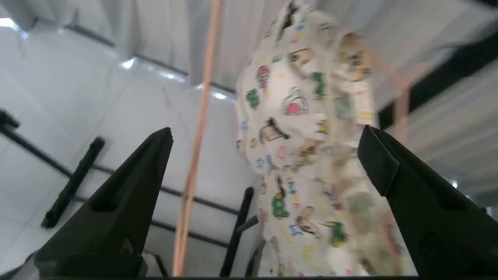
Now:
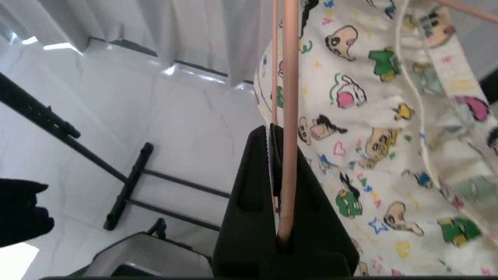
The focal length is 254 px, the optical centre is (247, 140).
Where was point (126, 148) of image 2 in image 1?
[73, 142]
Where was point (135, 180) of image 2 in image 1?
[82, 176]
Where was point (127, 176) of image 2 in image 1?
[73, 171]
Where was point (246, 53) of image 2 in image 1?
[208, 54]
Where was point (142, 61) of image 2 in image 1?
[97, 51]
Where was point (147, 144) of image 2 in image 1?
[98, 138]
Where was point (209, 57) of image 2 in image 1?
[171, 54]
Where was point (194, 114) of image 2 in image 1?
[151, 111]
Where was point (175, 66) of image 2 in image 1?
[134, 60]
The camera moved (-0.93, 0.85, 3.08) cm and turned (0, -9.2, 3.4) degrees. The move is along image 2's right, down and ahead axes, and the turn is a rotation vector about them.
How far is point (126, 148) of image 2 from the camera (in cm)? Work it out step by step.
Same point in image 1: (73, 142)
Lens distortion: small
Corrected for the turn = (73, 142) rotated by (0, 9.2, -3.4) degrees = (128, 150)
Disparity in x = 128 - 126 = 2 px, too small to triangulate
Depth ≈ 119.7 cm
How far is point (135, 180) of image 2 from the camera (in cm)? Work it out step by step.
Same point in image 1: (82, 176)
Lens distortion: small
Corrected for the turn = (82, 176) rotated by (0, 9.2, -3.4) degrees = (137, 181)
Disparity in x = 137 - 135 = 2 px, too small to triangulate
Depth ≈ 112.1 cm
